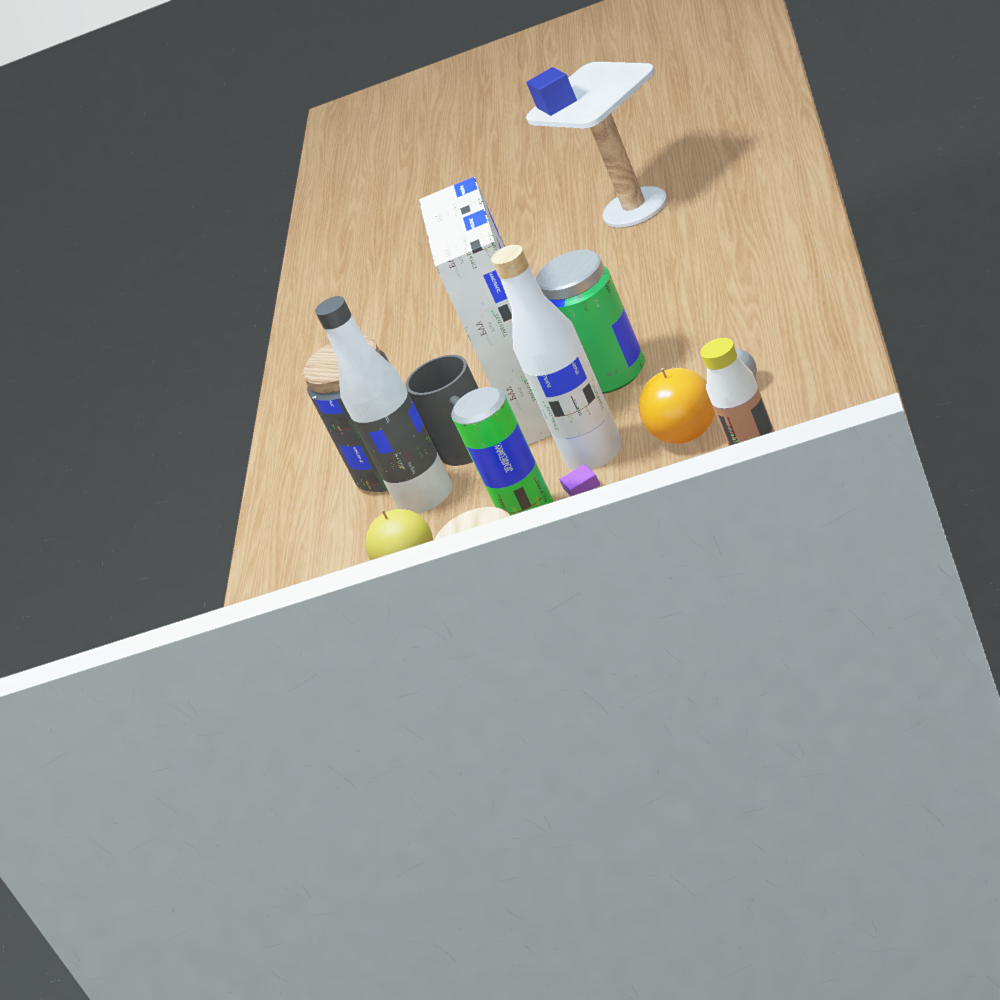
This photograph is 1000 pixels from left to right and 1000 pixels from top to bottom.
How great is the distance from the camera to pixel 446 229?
203.6 centimetres

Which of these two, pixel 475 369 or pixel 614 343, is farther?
pixel 475 369

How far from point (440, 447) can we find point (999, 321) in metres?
1.59

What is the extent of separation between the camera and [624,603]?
1373 millimetres

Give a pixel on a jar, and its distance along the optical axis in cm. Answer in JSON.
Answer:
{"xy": [594, 316], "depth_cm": 206.8}

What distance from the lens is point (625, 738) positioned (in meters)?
1.44

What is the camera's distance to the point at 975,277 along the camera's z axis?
355.7 centimetres

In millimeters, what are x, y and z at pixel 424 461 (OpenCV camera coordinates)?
(-73, -37, 2055)

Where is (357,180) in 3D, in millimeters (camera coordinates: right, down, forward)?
(-186, -417, 2768)

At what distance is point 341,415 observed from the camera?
2.08 metres

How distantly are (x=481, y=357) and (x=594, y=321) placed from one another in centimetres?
11.9

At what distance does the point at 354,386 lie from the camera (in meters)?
2.00

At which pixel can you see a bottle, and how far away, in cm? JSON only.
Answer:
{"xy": [734, 393], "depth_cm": 187.4}

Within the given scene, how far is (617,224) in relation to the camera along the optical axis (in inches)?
93.98

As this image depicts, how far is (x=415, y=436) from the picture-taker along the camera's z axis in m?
2.04

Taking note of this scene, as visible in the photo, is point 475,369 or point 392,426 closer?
point 392,426

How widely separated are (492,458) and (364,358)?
0.16 metres

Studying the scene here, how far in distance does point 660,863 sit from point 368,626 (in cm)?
29.3

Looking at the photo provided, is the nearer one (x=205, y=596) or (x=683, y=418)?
(x=683, y=418)
